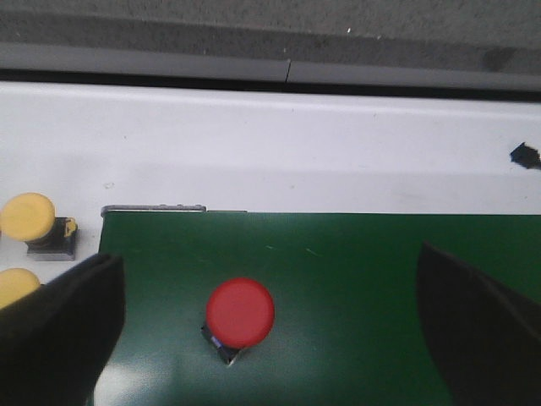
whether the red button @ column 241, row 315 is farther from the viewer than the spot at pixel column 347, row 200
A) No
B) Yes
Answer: A)
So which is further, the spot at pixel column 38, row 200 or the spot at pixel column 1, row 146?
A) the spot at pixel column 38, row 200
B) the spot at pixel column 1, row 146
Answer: B)
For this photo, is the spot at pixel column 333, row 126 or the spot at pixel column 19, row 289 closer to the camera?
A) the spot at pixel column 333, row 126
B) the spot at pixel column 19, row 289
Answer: B)
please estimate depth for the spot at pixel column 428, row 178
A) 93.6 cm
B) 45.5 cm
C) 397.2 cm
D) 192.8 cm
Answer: B)
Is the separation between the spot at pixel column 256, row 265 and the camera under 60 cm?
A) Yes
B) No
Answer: A)
